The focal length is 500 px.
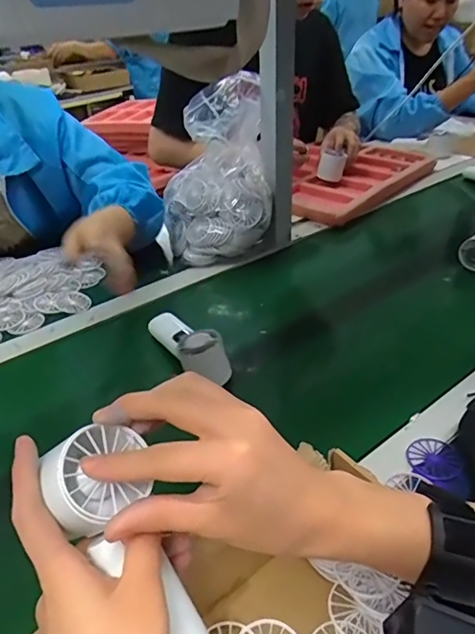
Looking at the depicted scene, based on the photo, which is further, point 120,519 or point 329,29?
point 329,29

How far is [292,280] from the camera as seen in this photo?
3.684ft

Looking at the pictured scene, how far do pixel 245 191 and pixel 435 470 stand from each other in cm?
49.7

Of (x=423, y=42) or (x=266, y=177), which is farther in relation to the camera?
(x=423, y=42)

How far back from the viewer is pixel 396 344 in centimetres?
109.6

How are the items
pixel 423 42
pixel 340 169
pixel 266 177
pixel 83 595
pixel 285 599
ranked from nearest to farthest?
pixel 83 595 < pixel 285 599 < pixel 266 177 < pixel 340 169 < pixel 423 42

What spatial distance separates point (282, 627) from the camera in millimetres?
362

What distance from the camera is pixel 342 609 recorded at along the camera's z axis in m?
0.368

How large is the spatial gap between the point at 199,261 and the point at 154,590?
2.074 feet

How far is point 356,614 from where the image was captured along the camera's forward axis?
0.364m

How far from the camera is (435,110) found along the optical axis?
1.319m

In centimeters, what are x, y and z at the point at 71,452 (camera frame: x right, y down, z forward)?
(-8.8, 7.2, 26.3)

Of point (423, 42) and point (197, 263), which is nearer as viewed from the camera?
point (197, 263)

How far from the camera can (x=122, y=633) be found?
233 millimetres

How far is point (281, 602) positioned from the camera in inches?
14.87

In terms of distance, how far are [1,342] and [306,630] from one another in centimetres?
53.3

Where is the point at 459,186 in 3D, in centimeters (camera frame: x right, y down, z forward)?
(52.0, -30.6, 116.3)

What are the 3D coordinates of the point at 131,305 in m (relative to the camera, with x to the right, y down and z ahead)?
(-0.167, -0.018, 0.777)

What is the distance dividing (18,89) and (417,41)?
117.3cm

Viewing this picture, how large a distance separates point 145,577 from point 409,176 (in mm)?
1108

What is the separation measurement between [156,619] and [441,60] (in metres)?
1.676

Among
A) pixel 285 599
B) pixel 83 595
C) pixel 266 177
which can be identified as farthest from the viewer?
pixel 266 177

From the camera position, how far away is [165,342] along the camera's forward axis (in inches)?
25.62
